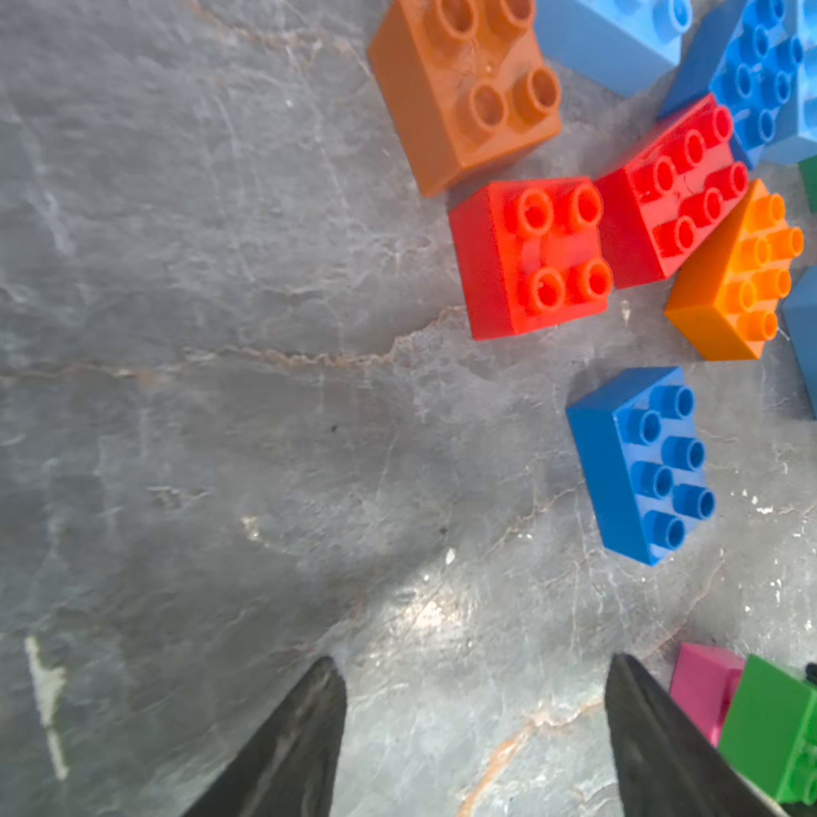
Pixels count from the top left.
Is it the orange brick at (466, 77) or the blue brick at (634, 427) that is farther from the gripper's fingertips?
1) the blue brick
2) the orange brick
2
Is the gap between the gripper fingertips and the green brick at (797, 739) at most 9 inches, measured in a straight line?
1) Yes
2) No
1
